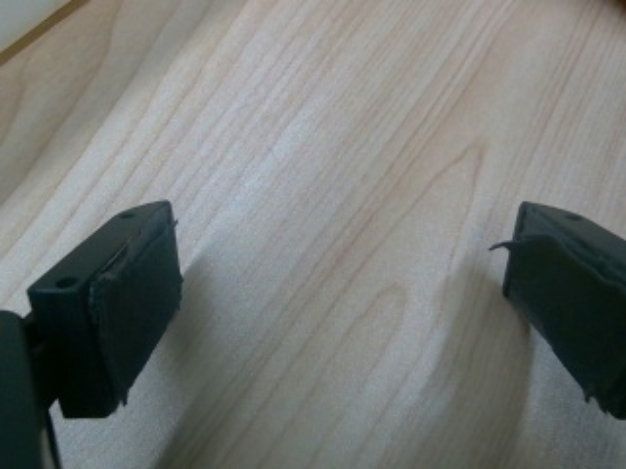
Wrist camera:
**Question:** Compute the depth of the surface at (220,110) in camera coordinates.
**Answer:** About 12.3 cm from the camera.

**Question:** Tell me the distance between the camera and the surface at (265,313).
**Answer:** Depth: 9.9 cm.

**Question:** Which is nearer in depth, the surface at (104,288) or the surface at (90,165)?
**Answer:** It looks like the surface at (104,288) is nearer.

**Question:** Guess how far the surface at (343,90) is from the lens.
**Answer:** It's about 12.7 cm away.

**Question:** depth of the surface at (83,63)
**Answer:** I'd say 13.1 cm.

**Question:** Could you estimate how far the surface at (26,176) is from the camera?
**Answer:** The depth is 11.3 cm.

